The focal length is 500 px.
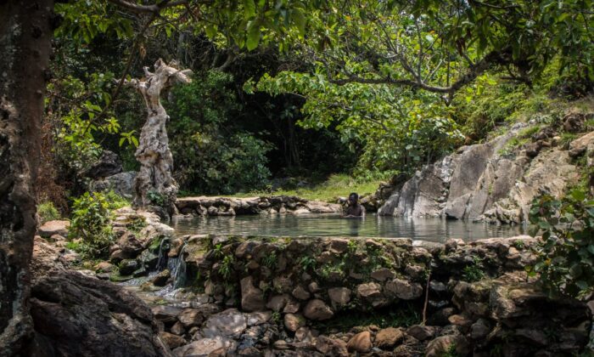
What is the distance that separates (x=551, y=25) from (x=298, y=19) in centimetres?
246

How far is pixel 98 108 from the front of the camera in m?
4.45

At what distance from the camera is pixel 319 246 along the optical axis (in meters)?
6.28

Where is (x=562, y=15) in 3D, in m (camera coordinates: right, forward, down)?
(1.87, 3.56, -1.15)

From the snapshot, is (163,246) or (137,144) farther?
(163,246)

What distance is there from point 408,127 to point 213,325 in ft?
28.8

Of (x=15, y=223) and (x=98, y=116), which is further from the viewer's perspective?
(x=98, y=116)

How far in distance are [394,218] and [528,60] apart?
7207mm

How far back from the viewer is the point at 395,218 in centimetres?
1157

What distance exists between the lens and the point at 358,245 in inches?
242

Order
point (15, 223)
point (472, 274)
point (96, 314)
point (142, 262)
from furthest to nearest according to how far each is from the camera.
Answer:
1. point (142, 262)
2. point (472, 274)
3. point (96, 314)
4. point (15, 223)

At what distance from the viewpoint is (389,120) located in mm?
13031

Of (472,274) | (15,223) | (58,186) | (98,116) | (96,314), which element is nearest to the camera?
(15,223)

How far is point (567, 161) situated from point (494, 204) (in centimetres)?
153

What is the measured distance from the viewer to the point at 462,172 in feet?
38.6

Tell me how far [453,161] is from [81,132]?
9.51 metres

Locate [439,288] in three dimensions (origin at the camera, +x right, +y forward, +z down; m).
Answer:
(1.62, 5.75, 1.25)

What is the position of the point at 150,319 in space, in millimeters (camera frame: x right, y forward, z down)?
(-1151, 3969, 1104)

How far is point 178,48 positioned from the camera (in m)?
21.1

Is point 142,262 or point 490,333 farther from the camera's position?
point 142,262

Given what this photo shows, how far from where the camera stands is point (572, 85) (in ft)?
38.3

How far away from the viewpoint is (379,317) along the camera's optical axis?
573 centimetres

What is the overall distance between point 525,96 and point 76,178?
12930mm
